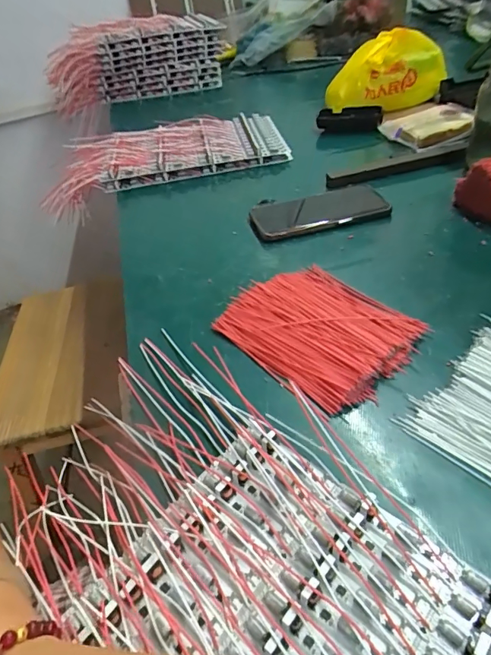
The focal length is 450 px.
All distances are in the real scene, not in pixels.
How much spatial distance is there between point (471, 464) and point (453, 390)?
5.7 cm

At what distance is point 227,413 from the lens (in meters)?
0.333

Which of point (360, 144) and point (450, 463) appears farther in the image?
point (360, 144)

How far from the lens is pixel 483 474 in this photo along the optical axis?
28.8cm

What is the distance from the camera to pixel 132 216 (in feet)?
2.108

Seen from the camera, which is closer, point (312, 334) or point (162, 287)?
point (312, 334)

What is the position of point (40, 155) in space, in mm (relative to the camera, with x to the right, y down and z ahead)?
(-592, -498, 1303)

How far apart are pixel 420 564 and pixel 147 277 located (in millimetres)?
375

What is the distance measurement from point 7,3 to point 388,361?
1.270m

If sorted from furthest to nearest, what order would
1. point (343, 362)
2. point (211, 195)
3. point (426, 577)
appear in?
point (211, 195)
point (343, 362)
point (426, 577)

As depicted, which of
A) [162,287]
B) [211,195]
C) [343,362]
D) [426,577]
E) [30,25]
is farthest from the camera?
[30,25]

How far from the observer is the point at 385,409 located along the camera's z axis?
335 millimetres

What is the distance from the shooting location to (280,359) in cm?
37.2

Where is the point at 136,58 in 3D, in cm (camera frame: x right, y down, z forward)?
(-25.3, -62.4, 104.7)

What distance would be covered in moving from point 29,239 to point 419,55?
1.266 m

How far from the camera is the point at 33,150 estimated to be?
1301 millimetres

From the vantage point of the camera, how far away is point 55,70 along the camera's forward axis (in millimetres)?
1100

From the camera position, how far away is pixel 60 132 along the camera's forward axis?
48.69 inches

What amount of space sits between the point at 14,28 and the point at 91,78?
0.227 metres

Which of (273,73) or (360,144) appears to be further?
(273,73)

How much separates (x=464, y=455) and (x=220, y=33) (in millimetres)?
1114

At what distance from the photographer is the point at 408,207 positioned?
566 mm

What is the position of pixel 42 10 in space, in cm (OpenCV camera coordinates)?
(-45.2, -70.9, 100.6)
